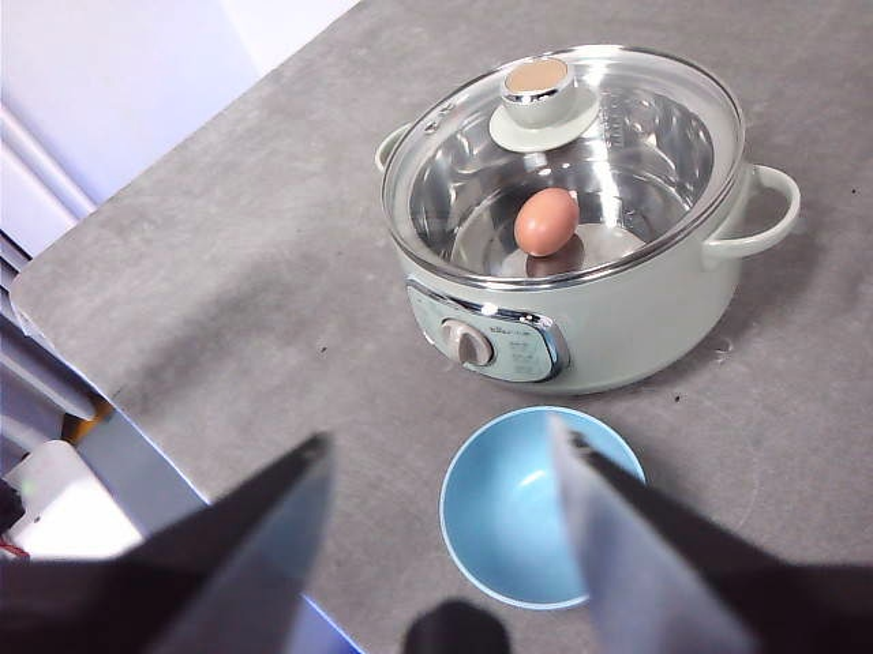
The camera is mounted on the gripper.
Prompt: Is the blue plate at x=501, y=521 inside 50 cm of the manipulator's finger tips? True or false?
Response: True

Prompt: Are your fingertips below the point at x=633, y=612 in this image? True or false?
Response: False.

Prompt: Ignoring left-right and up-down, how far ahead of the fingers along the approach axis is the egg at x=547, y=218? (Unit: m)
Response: Roughly 0.333 m ahead of the tips.

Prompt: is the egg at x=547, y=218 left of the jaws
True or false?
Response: False

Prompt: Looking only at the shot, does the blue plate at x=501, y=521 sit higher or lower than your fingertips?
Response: In the shot, the blue plate at x=501, y=521 appears lower than the fingertips.

